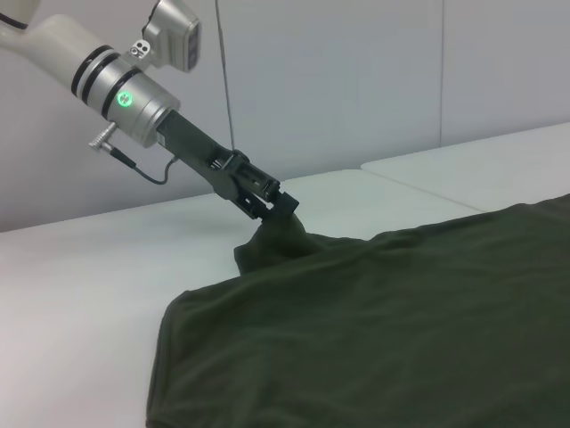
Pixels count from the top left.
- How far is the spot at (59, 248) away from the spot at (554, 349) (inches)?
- About 21 in apart.
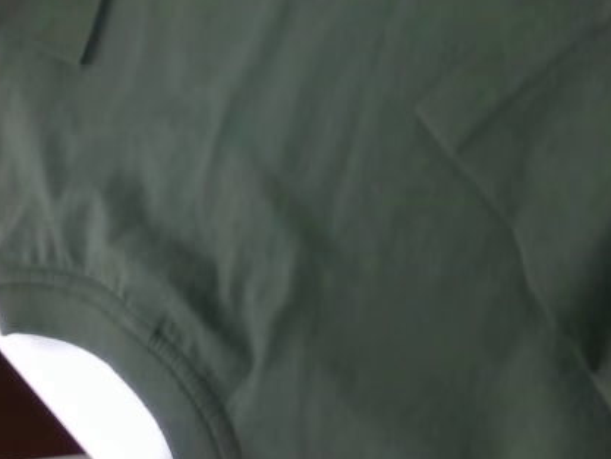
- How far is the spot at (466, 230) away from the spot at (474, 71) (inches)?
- About 2 in apart.
